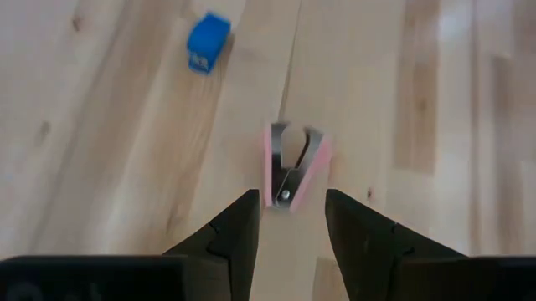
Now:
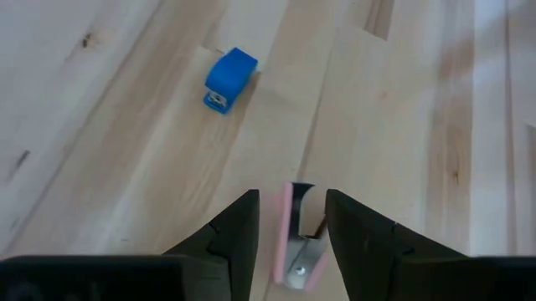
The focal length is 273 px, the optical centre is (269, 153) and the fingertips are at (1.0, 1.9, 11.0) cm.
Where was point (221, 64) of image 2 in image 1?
[199, 29]
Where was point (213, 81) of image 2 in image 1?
[194, 44]
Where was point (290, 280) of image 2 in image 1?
[278, 204]
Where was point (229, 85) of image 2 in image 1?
[209, 48]
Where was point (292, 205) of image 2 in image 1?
[272, 142]
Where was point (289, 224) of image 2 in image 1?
[271, 158]
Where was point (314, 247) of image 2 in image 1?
[295, 174]
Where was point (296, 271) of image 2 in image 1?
[282, 196]
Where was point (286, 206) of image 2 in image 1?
[267, 143]
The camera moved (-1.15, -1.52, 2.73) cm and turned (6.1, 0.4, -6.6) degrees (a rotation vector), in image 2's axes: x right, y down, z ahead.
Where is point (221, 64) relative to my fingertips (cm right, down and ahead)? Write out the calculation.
Match in image 1: (199, 29)
Lens distortion: small
With the camera's turn undone = (199, 29) rotated by (-6.1, -0.4, 6.6) degrees = (212, 55)
Parallax in x = 212 - 221 = -9 px, too small to triangulate
Depth by eye ~ 15.3 cm
Right of the camera = (x - centre x) * depth / focal length = (221 - 269) * 15.3 / 273 = -2.7 cm
Down from the camera = (y - centre y) * depth / focal length = (64 - 153) * 15.3 / 273 = -5.0 cm
From the fingertips = (right, down, depth) - fingertips = (-2.7, -5.0, 15.3) - (1.0, 1.9, 11.0) = (-3.7, -6.9, 4.3) cm
Between the fingers? no
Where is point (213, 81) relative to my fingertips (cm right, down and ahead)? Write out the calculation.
Match in image 1: (194, 44)
Lens distortion: small
With the camera's turn undone = (194, 44) rotated by (-6.1, -0.4, 6.6) degrees = (206, 69)
Parallax in y = 69 - 81 = -12 px
Pixels from centre = 69 - 153 = -84 px
Depth = (focal length * move down - pixels from centre * move ahead) / parallax = (273 * (-1.52) - (-84) * 2.73) / (-12) = (-414.96 - (-229.32)) / (-12) = -185.64 / (-12) = 15.5 cm
Right of the camera = (x - centre x) * depth / focal length = (213 - 269) * 15.5 / 273 = -3.2 cm
Down from the camera = (y - centre y) * depth / focal length = (81 - 153) * 15.5 / 273 = -4.1 cm
From the fingertips = (right, down, depth) - fingertips = (-3.2, -4.1, 15.5) - (1.0, 1.9, 11.0) = (-4.2, -6.0, 4.5) cm
Between the fingers? no
